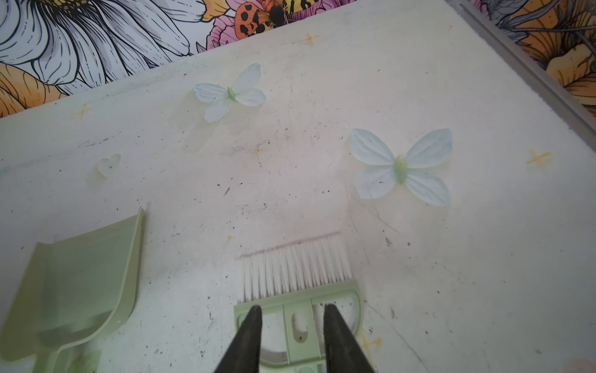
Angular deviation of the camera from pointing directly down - 28 deg
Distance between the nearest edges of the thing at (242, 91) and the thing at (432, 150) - 0.129 m
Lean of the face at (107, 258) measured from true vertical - 90 deg
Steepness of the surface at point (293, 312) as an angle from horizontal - 1 deg
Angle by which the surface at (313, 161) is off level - 0 deg
